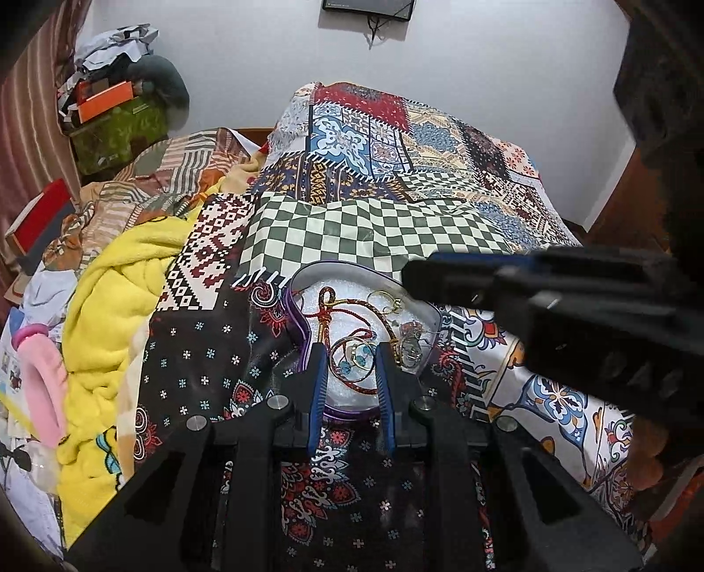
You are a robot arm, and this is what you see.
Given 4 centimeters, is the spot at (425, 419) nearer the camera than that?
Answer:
no
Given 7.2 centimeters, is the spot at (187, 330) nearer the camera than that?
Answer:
no
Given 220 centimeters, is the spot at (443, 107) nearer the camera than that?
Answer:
yes
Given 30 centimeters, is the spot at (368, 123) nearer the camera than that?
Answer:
no
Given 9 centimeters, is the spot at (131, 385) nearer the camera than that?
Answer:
no
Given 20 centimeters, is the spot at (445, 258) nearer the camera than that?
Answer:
yes
